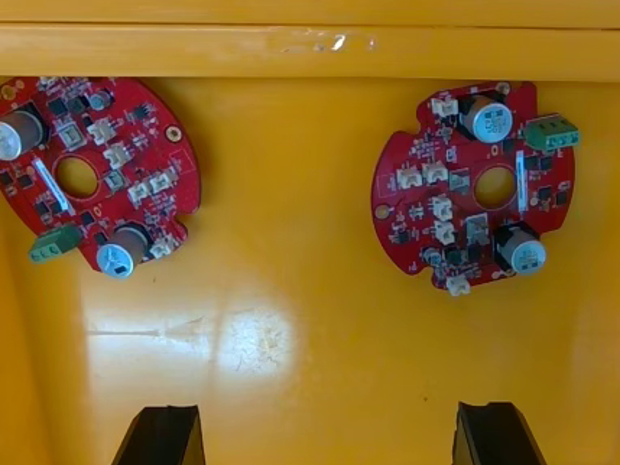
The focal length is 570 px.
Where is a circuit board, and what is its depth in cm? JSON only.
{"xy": [422, 200], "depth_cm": 23.4}
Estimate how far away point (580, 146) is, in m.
0.245
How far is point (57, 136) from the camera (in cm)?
22.9
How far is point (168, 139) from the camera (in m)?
0.223
